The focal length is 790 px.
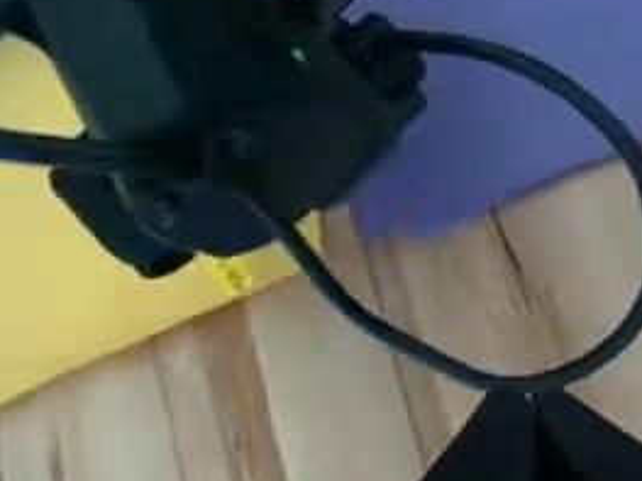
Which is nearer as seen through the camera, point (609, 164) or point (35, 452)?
point (609, 164)

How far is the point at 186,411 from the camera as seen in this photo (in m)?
0.417

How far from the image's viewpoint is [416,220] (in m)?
0.371

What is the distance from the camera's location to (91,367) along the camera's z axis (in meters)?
0.456

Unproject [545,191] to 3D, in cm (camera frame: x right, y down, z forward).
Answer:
(10.0, -2.2, 34.1)

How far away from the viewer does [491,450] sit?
0.079 metres

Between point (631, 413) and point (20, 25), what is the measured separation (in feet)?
0.811

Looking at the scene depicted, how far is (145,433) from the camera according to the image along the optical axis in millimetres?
428

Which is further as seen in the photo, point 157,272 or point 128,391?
point 128,391

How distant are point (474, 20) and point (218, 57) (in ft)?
0.701

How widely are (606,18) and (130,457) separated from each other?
0.321 metres

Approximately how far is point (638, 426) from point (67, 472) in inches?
12.03

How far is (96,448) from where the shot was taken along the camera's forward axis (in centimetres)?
44.2

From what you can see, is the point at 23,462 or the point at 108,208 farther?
the point at 23,462

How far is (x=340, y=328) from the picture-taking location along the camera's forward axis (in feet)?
1.250

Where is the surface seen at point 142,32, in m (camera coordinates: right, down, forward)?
(-0.039, -0.047, 0.193)

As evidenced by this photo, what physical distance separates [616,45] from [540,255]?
3.91 inches

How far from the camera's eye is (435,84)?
381mm

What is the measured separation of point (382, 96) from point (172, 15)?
0.095 m

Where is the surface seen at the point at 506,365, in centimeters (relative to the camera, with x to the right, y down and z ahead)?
(8.0, 5.4, 33.3)

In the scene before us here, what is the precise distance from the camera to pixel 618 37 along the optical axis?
338mm
